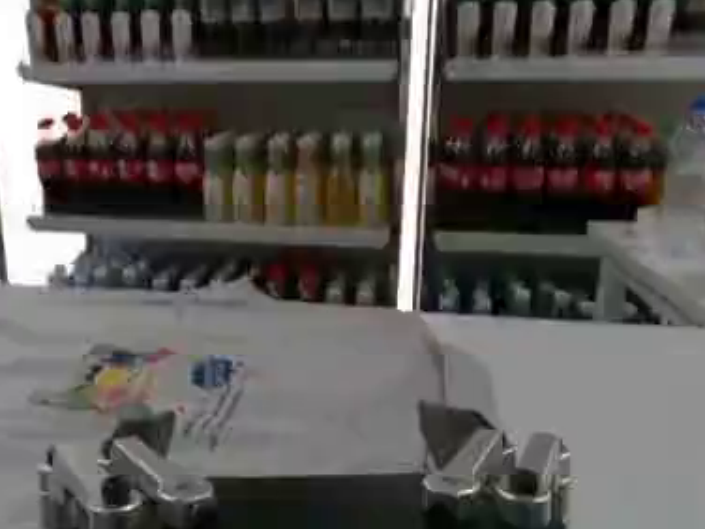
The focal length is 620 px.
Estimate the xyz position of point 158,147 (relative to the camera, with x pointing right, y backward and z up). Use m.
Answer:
(-0.423, -1.323, 0.254)

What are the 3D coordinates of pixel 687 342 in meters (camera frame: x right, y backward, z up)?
(0.272, -0.536, -0.064)

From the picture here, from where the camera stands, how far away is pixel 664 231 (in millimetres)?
932

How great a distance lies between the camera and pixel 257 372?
435 millimetres

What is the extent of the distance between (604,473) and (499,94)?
1.112m

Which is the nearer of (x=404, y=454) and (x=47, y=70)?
(x=404, y=454)

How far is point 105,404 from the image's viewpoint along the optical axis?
1.242ft

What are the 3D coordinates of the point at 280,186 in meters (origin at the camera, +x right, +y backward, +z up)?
(-0.153, -1.295, 0.161)

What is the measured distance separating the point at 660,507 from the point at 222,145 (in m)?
1.116

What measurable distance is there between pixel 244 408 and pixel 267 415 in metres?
0.017

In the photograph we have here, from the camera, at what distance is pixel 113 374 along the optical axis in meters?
0.416

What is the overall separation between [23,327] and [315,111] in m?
1.004

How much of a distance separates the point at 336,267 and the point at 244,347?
937 mm

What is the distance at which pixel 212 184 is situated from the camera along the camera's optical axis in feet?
4.289

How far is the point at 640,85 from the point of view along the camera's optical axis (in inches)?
52.73

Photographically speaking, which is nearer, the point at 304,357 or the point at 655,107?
the point at 304,357

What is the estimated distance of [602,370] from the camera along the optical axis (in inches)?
18.58

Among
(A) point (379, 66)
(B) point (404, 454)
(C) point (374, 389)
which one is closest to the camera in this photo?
(B) point (404, 454)

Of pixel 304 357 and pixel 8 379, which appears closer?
pixel 8 379

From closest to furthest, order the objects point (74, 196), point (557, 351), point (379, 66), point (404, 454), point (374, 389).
point (404, 454) < point (374, 389) < point (557, 351) < point (379, 66) < point (74, 196)

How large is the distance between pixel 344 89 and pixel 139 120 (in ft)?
1.495

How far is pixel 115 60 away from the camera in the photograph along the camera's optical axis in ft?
4.212

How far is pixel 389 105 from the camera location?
4.467 ft
